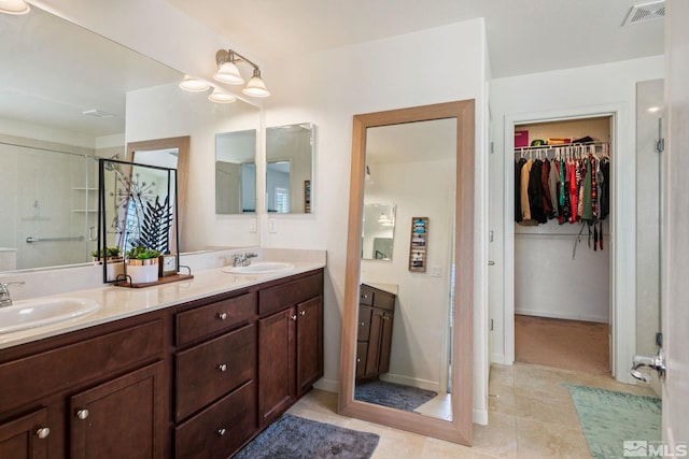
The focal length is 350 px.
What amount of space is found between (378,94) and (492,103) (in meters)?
1.31

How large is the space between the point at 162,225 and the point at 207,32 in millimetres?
1309

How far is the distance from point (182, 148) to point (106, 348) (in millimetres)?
1379

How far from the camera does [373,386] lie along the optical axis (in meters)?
2.26

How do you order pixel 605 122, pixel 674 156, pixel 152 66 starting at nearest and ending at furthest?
1. pixel 674 156
2. pixel 152 66
3. pixel 605 122

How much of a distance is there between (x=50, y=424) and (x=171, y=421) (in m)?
0.47

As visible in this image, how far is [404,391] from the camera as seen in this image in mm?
2207

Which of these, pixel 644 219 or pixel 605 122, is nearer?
pixel 644 219

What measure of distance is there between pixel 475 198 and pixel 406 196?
42 cm

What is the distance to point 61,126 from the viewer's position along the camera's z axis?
160cm

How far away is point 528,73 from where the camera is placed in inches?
118

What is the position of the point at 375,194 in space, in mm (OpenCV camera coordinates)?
(208, -240, 2369)

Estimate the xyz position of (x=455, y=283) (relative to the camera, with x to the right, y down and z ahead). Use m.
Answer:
(0.67, 0.33, 2.12)

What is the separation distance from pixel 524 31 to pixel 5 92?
284 centimetres

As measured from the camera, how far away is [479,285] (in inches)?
85.1

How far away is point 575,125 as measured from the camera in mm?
4492

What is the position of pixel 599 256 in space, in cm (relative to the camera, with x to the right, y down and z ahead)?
(321, 34, 442)

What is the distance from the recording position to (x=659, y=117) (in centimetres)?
266

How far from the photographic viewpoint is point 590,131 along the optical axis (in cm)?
442

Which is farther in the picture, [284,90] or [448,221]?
[284,90]

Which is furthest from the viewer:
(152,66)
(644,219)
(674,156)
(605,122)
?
(605,122)

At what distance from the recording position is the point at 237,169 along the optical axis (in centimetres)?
263

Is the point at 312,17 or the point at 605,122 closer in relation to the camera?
the point at 312,17
